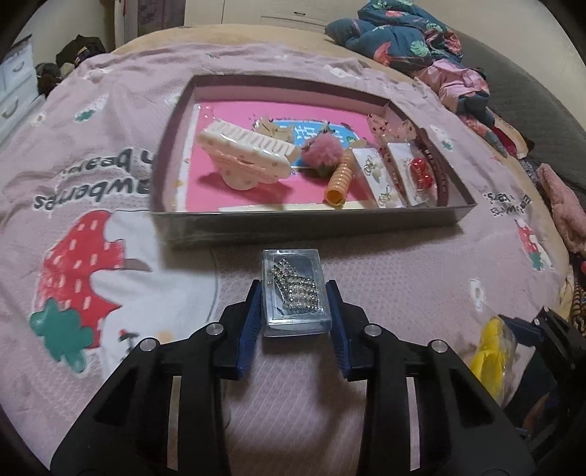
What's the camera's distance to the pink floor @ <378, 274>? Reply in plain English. Estimated at 6.1 inches.
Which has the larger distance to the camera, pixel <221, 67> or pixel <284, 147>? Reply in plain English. Pixel <221, 67> is further.
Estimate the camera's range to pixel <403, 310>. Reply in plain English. Pixel <403, 310> sits about 5.6 inches away.
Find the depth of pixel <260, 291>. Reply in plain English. Around 4.4 inches.
